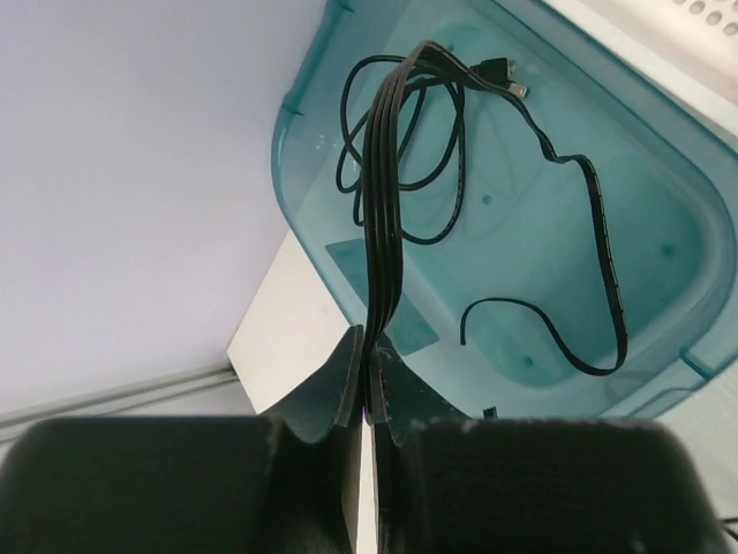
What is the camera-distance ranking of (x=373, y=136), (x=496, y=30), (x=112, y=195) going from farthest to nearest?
(x=112, y=195)
(x=496, y=30)
(x=373, y=136)

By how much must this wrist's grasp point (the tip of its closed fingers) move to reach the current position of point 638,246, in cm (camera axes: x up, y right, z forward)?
(4.2, 17.8, 14.8)

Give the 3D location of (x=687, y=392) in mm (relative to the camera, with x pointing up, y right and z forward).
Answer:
(-53, 154, 218)

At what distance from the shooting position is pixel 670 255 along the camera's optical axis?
11.23 inches

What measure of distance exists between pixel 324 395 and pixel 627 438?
0.205ft

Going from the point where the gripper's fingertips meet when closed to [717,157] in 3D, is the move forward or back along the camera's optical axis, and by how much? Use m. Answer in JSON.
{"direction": "forward", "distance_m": 0.052}

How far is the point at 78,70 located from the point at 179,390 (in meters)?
0.496

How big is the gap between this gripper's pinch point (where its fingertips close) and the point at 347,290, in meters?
0.241

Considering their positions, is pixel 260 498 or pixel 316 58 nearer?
pixel 260 498

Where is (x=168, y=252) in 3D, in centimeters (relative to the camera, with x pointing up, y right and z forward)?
(3.4, -21.7, 48.2)

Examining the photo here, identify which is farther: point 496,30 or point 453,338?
point 453,338

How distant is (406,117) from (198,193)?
213 mm

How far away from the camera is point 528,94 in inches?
13.17

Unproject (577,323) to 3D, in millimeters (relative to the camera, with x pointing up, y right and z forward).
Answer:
(-29, 151, 330)

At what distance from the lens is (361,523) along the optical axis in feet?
0.343

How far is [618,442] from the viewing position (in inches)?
1.29

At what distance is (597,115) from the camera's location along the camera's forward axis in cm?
30.3

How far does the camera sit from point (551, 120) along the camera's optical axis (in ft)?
1.071

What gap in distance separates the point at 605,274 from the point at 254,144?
0.329 meters

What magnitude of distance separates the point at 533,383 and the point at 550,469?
354 mm

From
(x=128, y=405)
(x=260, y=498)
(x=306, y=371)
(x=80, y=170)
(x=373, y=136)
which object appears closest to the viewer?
(x=260, y=498)

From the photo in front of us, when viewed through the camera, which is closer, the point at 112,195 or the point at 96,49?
the point at 96,49

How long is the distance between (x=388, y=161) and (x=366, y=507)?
0.084m

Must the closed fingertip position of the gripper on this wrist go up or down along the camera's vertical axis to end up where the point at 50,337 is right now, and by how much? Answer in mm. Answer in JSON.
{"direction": "down", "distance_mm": 40}

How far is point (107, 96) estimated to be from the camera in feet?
1.077

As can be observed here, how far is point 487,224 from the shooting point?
373 mm

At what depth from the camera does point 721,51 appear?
25.4cm
